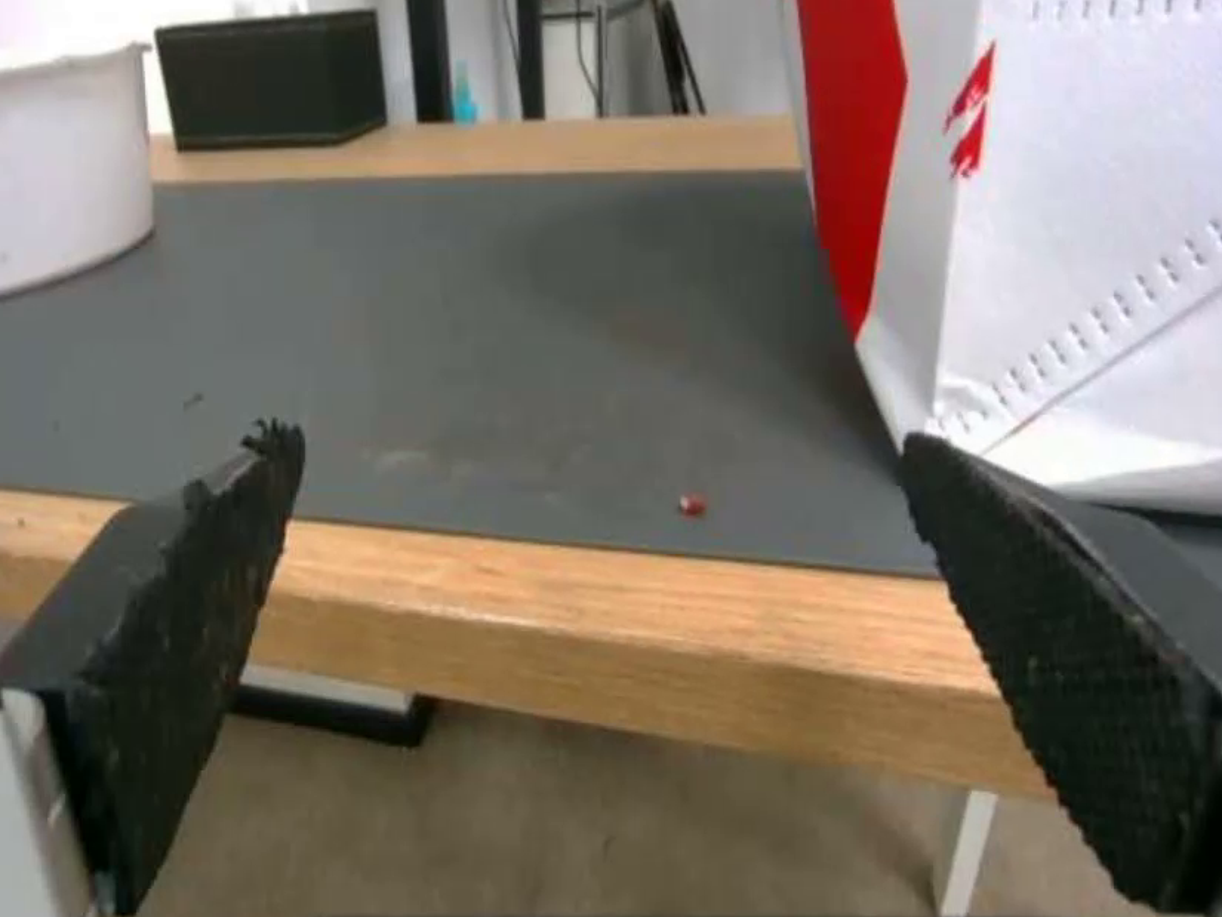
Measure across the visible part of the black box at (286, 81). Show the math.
Real size ~ 23.0 cm
Edges: (166, 92), (381, 74)
Size in the image = sqrt((381 - 166)**2 + (92 - 74)**2) = 216 px
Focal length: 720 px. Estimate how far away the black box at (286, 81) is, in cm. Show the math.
Depth = focal length * real size / size in the image = 720 * 23.0 / 216 = 76.7 cm
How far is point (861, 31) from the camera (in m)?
0.230
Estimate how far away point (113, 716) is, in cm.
7.4
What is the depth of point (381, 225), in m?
0.507
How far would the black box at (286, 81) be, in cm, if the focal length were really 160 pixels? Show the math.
Depth = focal length * real size / size in the image = 160 * 23.0 / 216 = 17.0 cm
